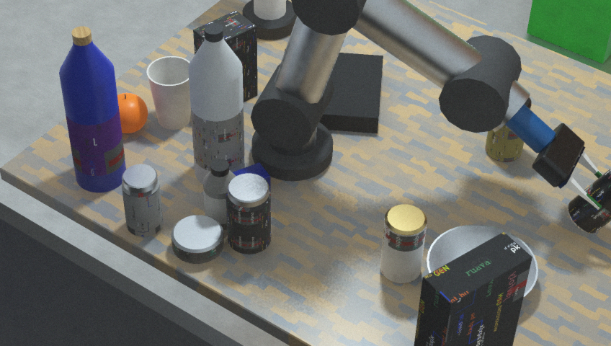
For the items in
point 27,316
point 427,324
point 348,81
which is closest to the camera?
point 27,316

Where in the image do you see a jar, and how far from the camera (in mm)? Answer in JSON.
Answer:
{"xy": [142, 200], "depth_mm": 1910}

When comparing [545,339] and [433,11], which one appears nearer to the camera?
[545,339]

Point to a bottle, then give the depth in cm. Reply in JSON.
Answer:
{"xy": [216, 104], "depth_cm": 192.9}

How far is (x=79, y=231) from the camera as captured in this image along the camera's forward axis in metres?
2.853

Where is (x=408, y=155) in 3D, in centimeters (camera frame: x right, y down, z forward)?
(18.4, -3.2, 213.1)

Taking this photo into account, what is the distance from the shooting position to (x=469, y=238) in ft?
6.440

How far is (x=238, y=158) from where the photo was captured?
2.034 meters

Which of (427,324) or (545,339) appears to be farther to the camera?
(545,339)

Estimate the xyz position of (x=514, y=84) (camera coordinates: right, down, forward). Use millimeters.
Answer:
(335, -142, 1911)

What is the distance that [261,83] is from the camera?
2.268 metres

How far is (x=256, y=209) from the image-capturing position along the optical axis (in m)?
1.878

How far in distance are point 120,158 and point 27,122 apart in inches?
46.60

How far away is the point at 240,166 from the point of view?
2054 millimetres

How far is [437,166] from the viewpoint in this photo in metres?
2.112

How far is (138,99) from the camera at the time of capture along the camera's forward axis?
6.996 feet

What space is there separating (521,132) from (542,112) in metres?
0.314

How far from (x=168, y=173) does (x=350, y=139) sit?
33.5 centimetres

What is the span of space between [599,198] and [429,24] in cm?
39.5
